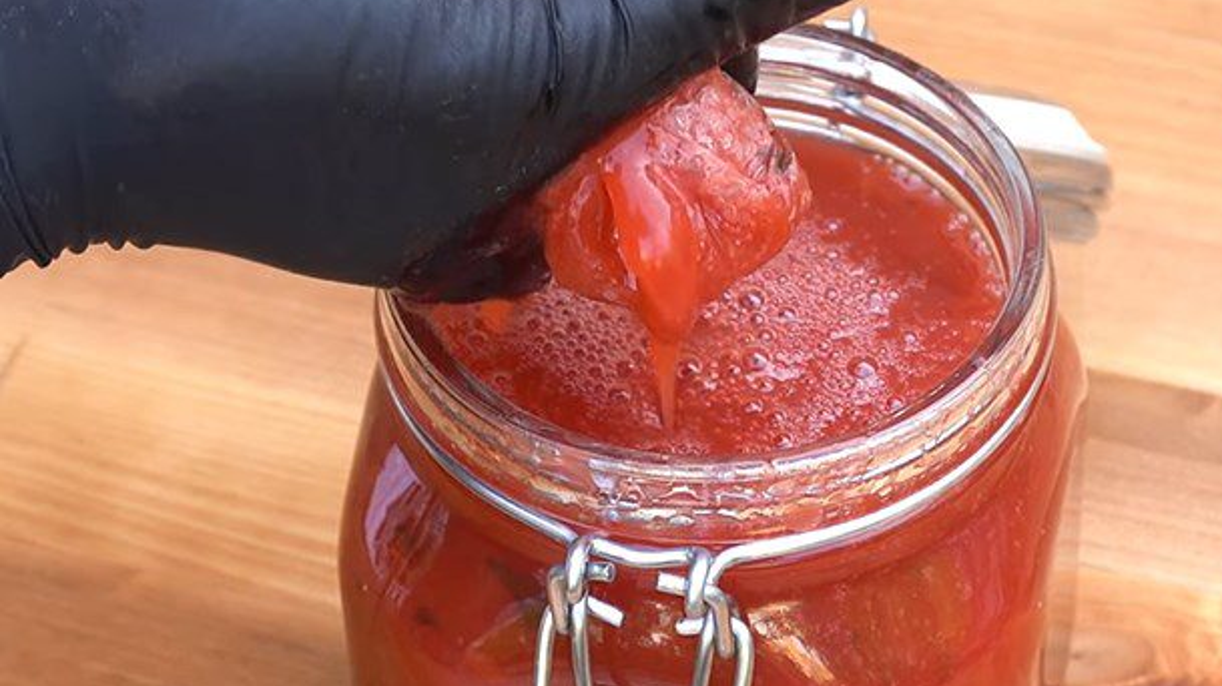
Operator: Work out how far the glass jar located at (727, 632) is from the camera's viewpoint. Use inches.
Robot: That's 23 in.
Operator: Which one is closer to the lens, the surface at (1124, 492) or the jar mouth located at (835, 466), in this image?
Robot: Closer: the jar mouth located at (835, 466)
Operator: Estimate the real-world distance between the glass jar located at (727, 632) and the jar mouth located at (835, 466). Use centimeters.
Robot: It comes to 3 cm.
